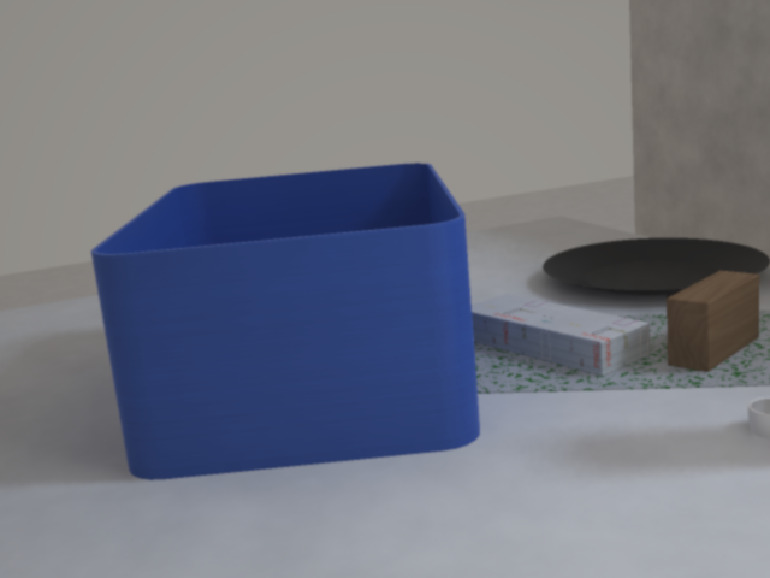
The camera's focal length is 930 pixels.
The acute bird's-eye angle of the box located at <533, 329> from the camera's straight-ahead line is 37 degrees.
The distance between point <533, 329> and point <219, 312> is 31.6 centimetres.
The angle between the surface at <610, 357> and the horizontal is 90 degrees.
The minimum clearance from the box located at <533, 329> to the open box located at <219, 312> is 1.0 centimetres.
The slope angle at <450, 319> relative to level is 90 degrees.
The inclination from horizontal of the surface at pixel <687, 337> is 90 degrees.
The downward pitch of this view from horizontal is 14 degrees.
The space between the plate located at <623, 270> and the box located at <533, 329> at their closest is 9.9 centimetres.
